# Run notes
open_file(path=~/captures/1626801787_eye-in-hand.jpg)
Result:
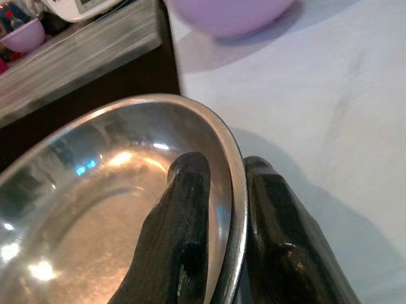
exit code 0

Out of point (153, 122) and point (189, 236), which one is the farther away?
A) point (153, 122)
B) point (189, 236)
A) point (153, 122)
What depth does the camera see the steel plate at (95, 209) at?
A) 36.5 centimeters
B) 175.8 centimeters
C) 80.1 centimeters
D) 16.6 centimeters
D) 16.6 centimeters
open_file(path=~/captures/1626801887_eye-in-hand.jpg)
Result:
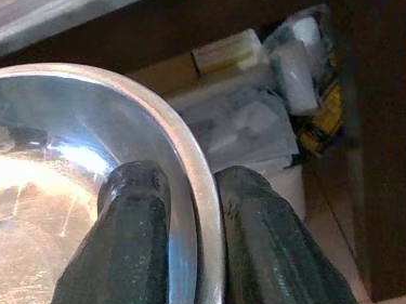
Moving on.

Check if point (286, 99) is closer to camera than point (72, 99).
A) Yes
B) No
B) No
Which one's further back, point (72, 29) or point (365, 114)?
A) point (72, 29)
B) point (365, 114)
B) point (365, 114)
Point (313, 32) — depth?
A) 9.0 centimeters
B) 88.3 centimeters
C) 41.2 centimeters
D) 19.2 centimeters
B) 88.3 centimeters
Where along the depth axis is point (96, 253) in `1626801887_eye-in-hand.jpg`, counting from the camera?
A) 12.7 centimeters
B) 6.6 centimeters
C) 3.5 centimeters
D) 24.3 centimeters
B) 6.6 centimeters
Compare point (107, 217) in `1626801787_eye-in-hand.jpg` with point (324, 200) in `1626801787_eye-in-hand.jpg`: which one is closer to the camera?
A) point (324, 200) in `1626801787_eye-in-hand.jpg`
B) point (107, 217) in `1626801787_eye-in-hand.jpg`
A) point (324, 200) in `1626801787_eye-in-hand.jpg`
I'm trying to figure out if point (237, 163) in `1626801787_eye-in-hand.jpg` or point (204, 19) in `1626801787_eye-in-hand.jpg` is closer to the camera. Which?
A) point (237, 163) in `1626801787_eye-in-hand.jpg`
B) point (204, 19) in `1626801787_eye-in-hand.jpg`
A) point (237, 163) in `1626801787_eye-in-hand.jpg`
